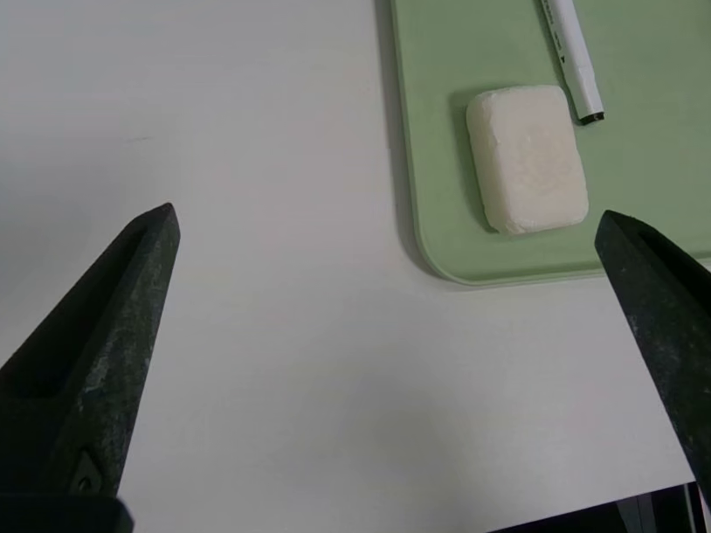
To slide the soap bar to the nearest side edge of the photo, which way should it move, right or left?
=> right
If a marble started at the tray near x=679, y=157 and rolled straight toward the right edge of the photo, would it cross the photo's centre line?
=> no
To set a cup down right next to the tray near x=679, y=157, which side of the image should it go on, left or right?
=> right
